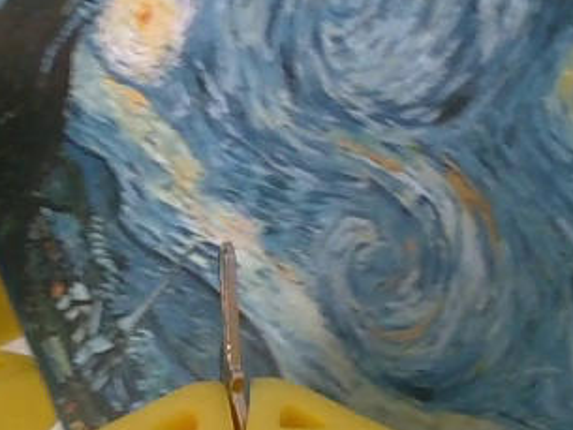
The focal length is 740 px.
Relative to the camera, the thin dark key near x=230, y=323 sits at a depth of 10.5 cm.
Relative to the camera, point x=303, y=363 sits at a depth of 10.3 cm.
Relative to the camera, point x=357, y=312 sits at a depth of 9.8 cm.
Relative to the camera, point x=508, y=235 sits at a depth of 8.7 cm.
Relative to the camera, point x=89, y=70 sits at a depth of 13.1 cm.
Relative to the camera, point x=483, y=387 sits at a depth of 8.9 cm.
